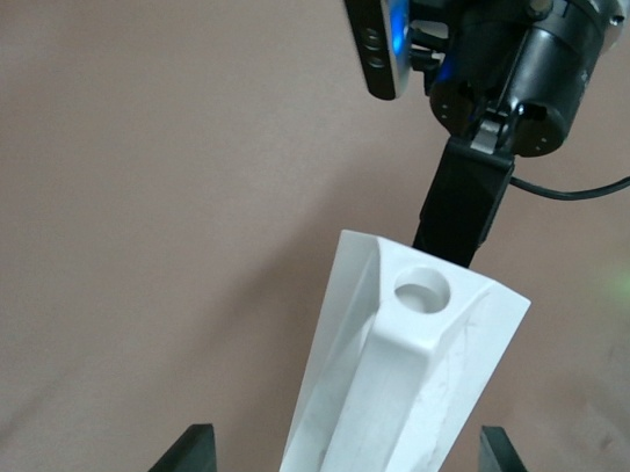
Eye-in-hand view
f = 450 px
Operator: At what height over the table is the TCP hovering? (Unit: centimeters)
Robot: 41.1
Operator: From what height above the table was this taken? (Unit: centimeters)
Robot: 57.3
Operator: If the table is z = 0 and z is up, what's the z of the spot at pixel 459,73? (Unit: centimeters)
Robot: 38.7
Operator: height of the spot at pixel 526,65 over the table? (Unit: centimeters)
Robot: 40.8
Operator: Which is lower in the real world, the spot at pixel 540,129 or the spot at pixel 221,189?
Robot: spot at pixel 221,189
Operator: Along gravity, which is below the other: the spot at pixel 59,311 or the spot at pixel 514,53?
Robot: spot at pixel 59,311
